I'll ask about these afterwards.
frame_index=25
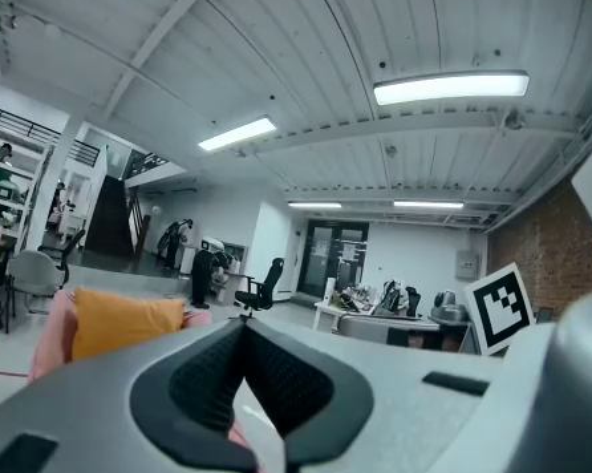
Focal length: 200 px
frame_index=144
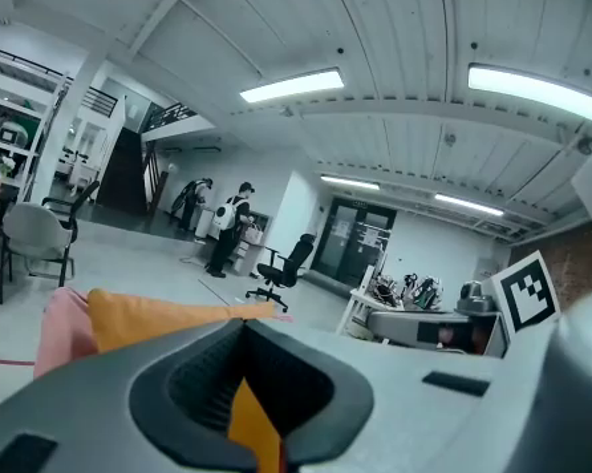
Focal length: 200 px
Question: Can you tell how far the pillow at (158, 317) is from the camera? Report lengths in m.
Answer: 0.27

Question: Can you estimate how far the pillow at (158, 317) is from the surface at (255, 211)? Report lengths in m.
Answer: 3.95

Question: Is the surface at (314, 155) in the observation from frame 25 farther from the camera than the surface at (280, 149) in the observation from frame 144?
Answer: Nope

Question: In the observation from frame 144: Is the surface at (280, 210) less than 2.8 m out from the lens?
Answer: Nope

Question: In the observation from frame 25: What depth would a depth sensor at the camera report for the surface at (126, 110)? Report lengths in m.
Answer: 1.97

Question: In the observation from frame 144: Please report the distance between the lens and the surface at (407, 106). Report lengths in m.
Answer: 1.88

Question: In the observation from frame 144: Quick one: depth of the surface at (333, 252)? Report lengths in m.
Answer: 5.62

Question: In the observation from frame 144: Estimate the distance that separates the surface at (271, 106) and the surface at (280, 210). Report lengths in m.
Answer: 1.95

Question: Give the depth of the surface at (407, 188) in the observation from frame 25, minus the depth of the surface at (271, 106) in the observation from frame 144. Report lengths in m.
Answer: 1.09

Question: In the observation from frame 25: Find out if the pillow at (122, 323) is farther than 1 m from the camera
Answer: Nope

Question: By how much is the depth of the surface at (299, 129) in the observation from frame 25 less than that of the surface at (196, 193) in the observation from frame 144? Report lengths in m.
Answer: 1.78

